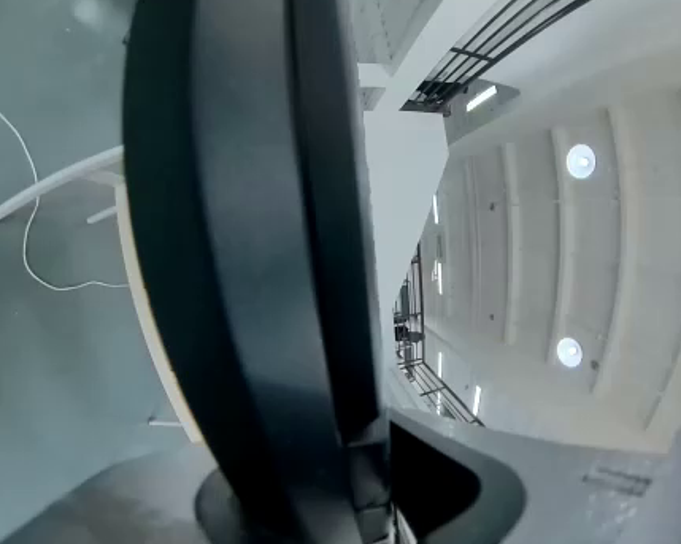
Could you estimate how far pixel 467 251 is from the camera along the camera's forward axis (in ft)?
21.022

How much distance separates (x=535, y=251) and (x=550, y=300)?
1129mm

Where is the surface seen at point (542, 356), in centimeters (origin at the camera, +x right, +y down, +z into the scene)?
(467.0, 189.7, 434.1)

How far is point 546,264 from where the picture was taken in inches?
164.82

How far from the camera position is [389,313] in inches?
156.63

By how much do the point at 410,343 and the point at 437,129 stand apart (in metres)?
4.729

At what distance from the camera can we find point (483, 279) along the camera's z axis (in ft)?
19.552

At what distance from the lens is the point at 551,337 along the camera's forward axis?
413.0cm

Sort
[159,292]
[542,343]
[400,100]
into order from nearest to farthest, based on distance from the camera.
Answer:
[159,292] < [400,100] < [542,343]

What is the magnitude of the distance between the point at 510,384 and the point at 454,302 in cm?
295.9

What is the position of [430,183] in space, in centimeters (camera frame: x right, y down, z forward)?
(146.7, -146.9, 367.0)

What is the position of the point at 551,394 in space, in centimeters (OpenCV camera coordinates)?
(490.6, 278.2, 402.7)

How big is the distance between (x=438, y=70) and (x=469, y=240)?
4.689m

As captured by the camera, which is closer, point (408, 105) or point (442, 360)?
point (408, 105)

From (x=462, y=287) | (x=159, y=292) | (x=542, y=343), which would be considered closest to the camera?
(x=159, y=292)

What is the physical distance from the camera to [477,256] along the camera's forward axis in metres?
6.075

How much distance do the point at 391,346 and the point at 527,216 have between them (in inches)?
169.40

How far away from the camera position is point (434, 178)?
3.664 m

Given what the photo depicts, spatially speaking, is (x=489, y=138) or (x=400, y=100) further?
(x=489, y=138)

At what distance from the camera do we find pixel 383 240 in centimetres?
371.7

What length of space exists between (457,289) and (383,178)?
4.912 m

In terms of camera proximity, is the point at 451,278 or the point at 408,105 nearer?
the point at 408,105

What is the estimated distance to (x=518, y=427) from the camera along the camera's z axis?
4.748 meters
